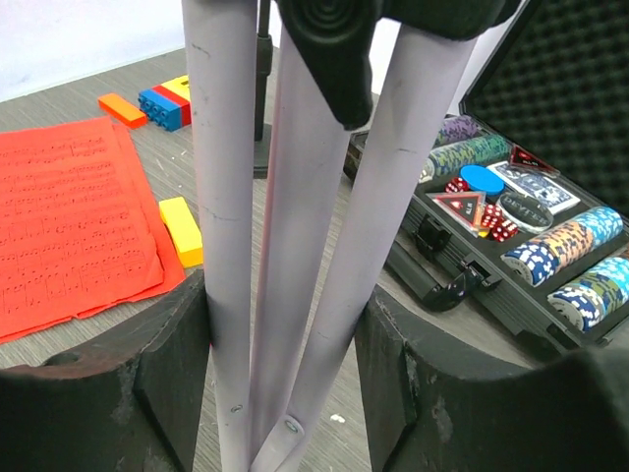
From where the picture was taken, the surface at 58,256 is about 15.2 in away.
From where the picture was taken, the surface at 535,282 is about 15.2 in away.
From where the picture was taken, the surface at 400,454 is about 3.2 in away.
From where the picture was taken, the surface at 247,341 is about 5.2 in away.
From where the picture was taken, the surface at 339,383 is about 13.7 in away.
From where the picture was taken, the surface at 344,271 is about 4.5 in away.
